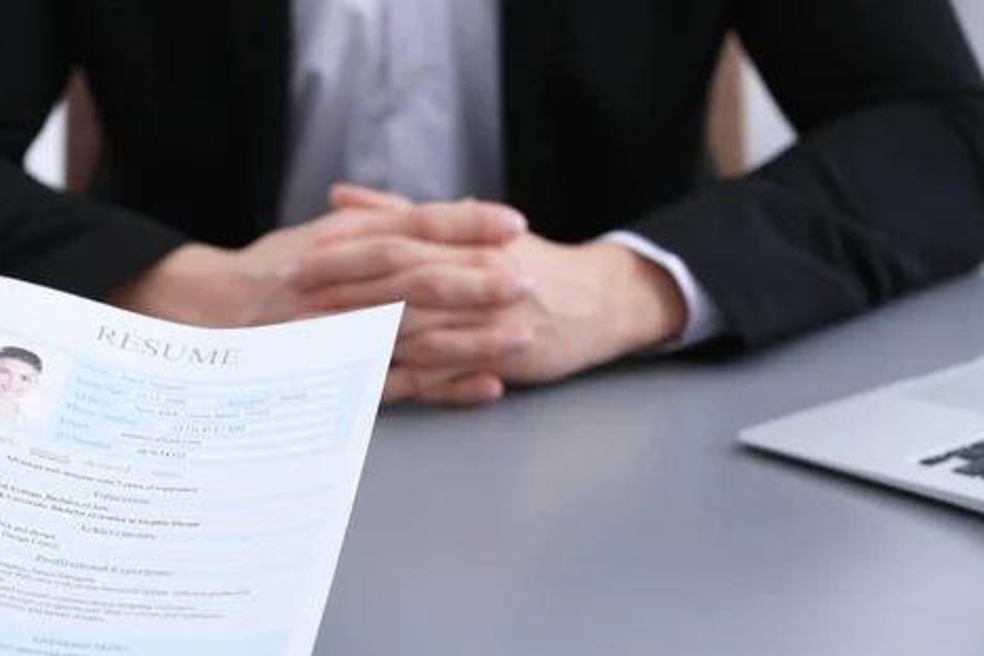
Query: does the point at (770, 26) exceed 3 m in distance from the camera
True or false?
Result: False
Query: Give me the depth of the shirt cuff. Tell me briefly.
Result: The shirt cuff sits about 1.25 m away.
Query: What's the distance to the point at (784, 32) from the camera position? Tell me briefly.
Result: Looks like 1.46 m.
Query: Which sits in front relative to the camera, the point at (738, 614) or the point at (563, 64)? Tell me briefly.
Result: The closer one is the point at (738, 614).
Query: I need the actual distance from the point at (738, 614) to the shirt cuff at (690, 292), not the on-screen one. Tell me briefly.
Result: The distance is about 0.32 m.
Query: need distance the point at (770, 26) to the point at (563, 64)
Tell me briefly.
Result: Just about 0.14 m.
